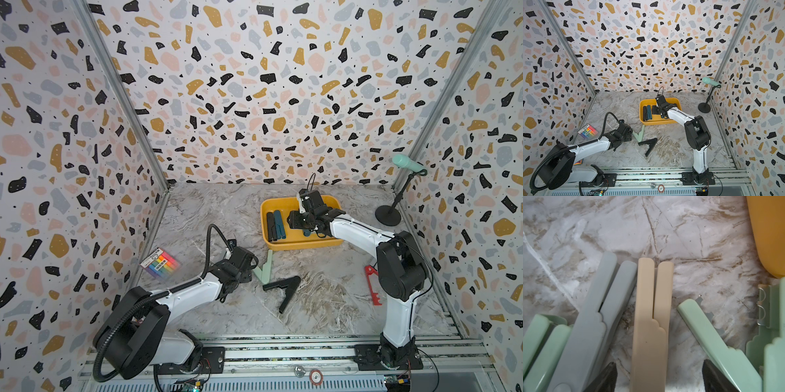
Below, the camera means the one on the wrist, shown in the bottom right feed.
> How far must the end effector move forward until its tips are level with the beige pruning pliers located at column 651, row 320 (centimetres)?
2.5 centimetres.
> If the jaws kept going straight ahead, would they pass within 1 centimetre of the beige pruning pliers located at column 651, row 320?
No.
